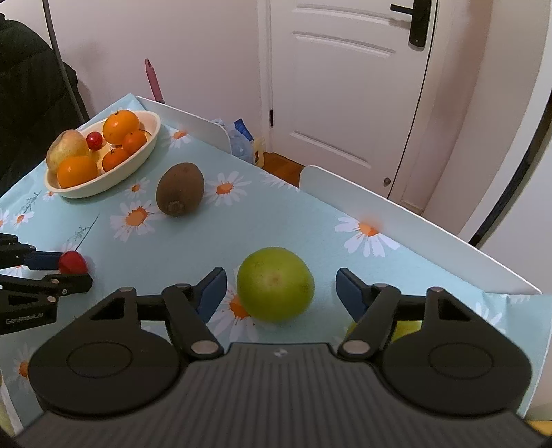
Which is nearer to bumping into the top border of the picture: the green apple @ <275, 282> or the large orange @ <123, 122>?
the large orange
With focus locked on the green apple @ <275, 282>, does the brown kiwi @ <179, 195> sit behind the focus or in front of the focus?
behind the focus
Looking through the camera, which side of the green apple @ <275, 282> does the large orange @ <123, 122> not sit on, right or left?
right
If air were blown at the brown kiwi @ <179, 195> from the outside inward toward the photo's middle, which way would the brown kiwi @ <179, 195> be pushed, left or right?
right
